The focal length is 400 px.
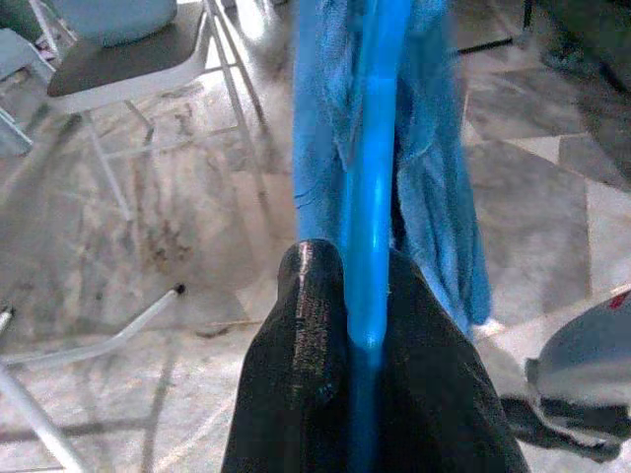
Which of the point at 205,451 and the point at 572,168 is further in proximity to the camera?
the point at 572,168

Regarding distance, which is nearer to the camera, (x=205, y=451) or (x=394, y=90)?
(x=394, y=90)

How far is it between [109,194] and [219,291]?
54.9 centimetres

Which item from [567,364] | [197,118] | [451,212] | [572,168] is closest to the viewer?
[451,212]

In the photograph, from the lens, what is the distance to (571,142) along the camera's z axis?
40.54 inches

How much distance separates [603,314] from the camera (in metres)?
0.311

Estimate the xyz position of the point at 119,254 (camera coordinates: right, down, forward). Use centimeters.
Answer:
(-54.0, 5.5, 108.4)

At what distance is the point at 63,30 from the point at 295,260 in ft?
4.071

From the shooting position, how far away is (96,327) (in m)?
0.965

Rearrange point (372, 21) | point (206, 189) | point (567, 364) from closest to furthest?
1. point (372, 21)
2. point (567, 364)
3. point (206, 189)

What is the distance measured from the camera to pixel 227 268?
996 millimetres

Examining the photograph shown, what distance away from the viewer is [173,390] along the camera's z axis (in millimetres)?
846

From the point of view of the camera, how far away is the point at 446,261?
117 millimetres

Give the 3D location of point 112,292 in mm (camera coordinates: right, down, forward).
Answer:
(-524, 147, 1016)

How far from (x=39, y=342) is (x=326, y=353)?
1.161 metres

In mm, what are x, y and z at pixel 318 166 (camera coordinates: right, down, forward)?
(0, -21, 125)

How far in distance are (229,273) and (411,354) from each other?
3.139 feet

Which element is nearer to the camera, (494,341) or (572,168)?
(494,341)

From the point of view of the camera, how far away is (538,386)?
373 millimetres

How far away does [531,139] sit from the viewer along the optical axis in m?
1.056

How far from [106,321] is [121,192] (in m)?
0.370

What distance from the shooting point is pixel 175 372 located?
2.841 ft

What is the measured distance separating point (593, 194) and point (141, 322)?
107.2 cm
